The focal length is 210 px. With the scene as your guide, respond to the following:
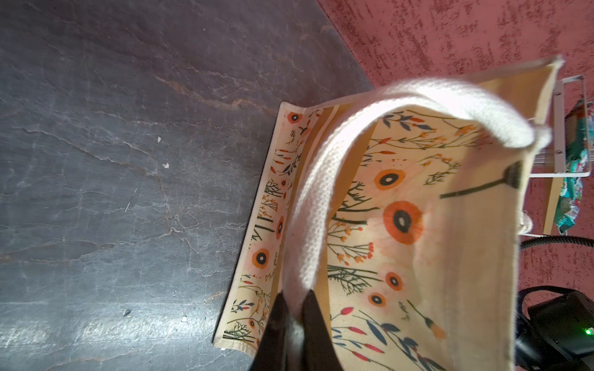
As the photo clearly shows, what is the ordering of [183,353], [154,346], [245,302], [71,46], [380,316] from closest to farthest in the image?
[380,316] → [71,46] → [154,346] → [183,353] → [245,302]

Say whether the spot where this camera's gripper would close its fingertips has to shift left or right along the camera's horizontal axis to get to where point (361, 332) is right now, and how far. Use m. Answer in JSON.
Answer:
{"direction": "right", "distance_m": 0.058}

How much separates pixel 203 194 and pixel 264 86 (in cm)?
18.8

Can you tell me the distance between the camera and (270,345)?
6.6 centimetres

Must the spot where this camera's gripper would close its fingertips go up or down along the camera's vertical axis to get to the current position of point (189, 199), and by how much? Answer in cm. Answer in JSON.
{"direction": "up", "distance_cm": 3.3}

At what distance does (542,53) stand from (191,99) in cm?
64.9

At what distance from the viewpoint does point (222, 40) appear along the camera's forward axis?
11.50 inches

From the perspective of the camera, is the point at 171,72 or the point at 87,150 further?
the point at 171,72

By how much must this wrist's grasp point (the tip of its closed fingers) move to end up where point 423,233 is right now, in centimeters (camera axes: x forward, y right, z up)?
(6.9, 10.2, 1.5)

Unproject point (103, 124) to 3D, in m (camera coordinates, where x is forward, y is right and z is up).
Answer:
(0.211, -0.193, 0.057)

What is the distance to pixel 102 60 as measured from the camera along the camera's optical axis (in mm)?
210

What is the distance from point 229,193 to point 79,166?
0.15 meters

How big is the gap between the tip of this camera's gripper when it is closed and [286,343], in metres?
0.02

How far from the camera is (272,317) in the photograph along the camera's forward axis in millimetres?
77

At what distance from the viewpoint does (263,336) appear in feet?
0.23

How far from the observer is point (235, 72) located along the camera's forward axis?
12.02 inches

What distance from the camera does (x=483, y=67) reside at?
0.47 metres

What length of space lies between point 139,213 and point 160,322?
124mm

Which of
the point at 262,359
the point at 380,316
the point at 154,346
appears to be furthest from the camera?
the point at 154,346

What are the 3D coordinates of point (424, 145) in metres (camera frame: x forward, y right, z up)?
(0.194, 0.121, 0.034)

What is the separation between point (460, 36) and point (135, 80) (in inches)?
22.56

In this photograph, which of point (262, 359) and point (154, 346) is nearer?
point (262, 359)

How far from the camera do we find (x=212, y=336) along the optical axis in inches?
11.35

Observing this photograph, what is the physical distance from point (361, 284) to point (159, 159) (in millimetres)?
250

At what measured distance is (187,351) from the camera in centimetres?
26.7

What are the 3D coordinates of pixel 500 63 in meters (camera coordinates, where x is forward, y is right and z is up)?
(0.448, 0.444, 0.242)
